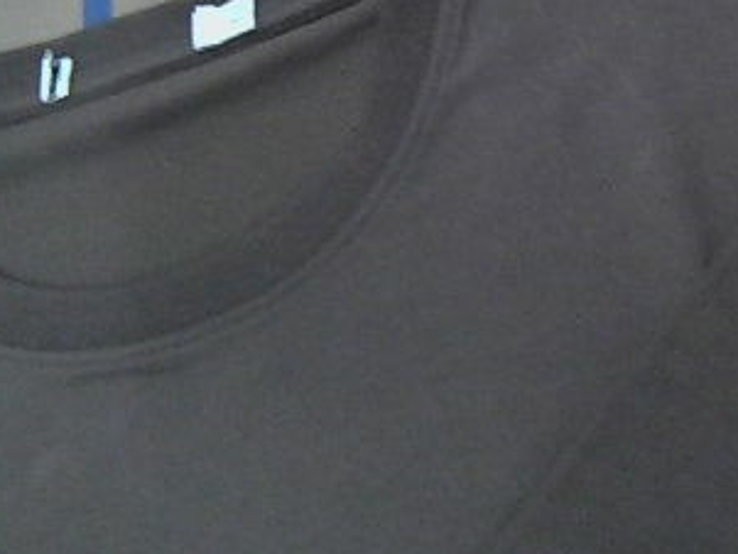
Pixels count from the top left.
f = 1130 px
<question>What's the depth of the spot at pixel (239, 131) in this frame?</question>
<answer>30.9 cm.</answer>
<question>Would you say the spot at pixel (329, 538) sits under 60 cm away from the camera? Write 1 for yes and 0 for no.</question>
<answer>1</answer>
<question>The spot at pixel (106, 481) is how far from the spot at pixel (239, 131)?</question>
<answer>It's about 9.6 cm.</answer>
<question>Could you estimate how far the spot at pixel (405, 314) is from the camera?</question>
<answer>I'd estimate 27.9 cm.</answer>
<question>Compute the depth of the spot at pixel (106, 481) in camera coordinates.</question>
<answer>30.4 cm or so.</answer>
